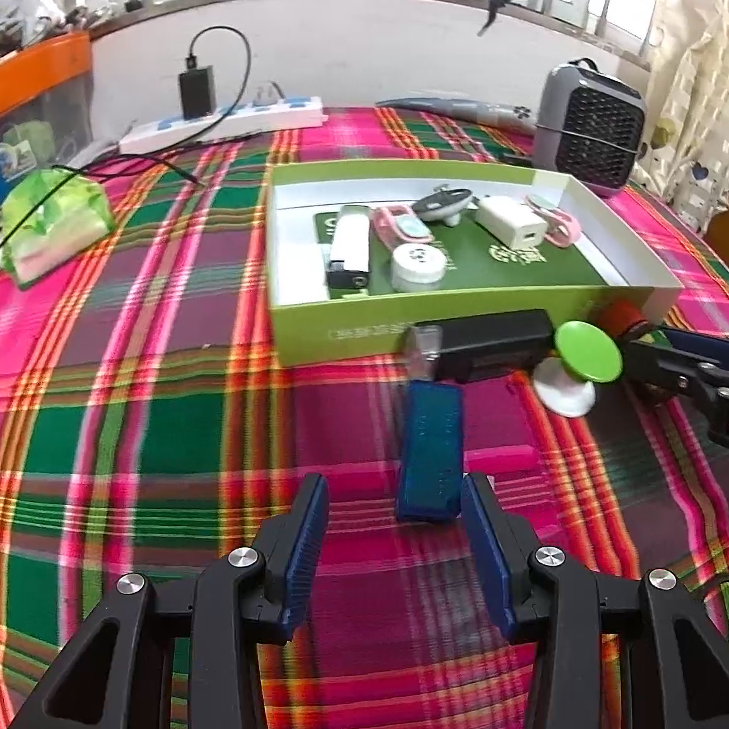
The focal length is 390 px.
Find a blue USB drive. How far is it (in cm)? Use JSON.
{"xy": [431, 452], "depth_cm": 13.5}
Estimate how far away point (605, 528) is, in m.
0.134
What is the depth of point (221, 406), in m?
0.152
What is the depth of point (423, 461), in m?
0.132
